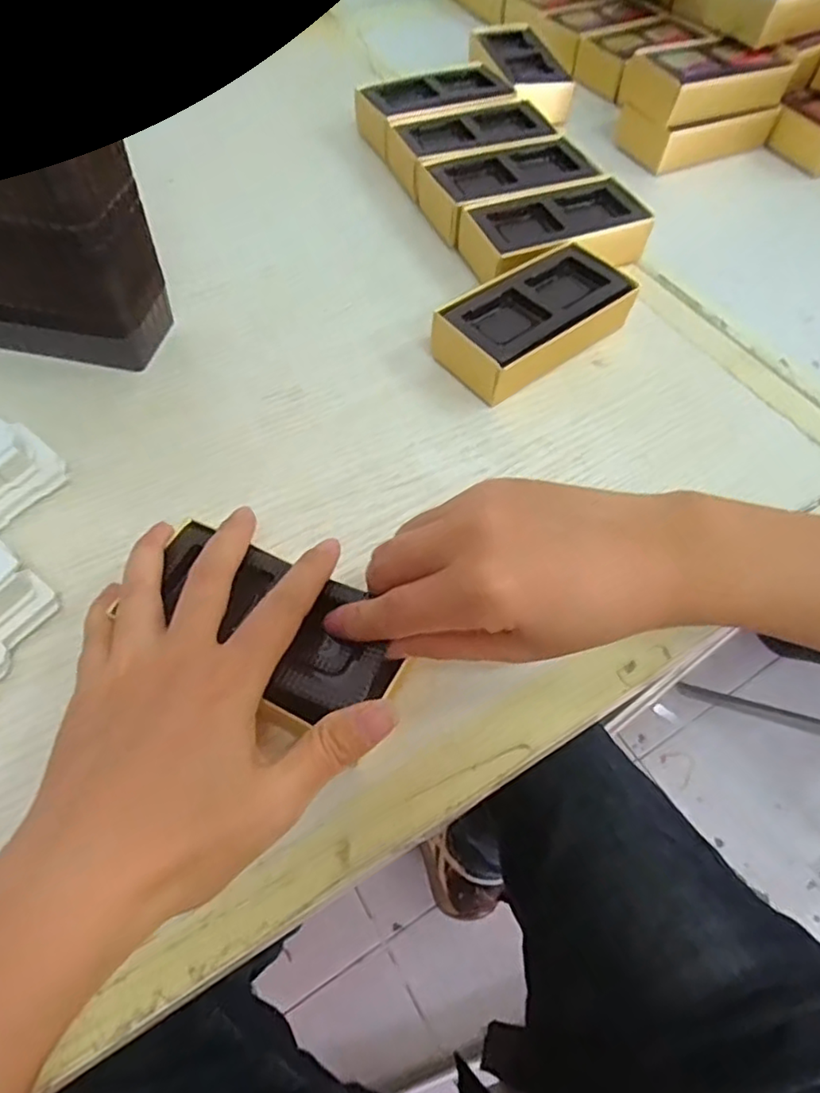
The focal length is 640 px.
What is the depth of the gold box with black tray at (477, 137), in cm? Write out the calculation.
Edge pixels: (390, 171), (531, 105)
Actual size ≈ 11.7 cm
Apparent size = √((531 - 390)² + (171 - 105)²) = 156 px
Distance from the camera = focal length · actual size / apparent size = 640 · 11.7 / 156 = 48.0 cm
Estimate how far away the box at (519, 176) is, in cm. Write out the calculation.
Edge pixels: (424, 215), (568, 141)
Actual size ≈ 11.5 cm
Apparent size = √((568 - 424)² + (215 - 141)²) = 162 px
Distance from the camera = focal length · actual size / apparent size = 640 · 11.5 / 162 = 45.4 cm
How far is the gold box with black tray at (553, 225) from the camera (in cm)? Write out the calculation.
Edge pixels: (458, 252), (652, 214)
Actual size ≈ 13.2 cm
Apparent size = √((652 - 458)² + (252 - 214)²) = 198 px
Distance from the camera = focal length · actual size / apparent size = 640 · 13.2 / 198 = 42.7 cm
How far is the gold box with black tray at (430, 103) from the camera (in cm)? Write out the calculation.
Edge pixels: (360, 134), (493, 70)
Actual size ≈ 11.8 cm
Apparent size = √((493 - 360)² + (134 - 70)²) = 148 px
Distance from the camera = focal length · actual size / apparent size = 640 · 11.8 / 148 = 51.0 cm
